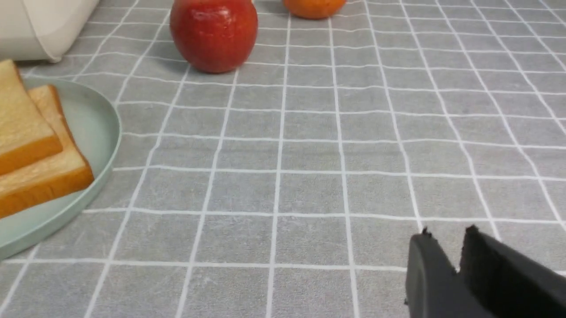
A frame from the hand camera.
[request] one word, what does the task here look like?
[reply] Unclear
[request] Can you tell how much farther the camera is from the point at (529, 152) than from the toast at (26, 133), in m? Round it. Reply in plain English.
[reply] It's 0.05 meters deeper.
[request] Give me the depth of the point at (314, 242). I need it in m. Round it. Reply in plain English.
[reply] The camera is 0.25 meters from the point at (314, 242).
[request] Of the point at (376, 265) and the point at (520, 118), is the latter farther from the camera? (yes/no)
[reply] Yes
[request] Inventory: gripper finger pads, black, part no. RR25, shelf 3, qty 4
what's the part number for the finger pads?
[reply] The part number is RR25.
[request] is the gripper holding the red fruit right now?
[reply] No, it isn't.
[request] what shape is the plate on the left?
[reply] It looks round.
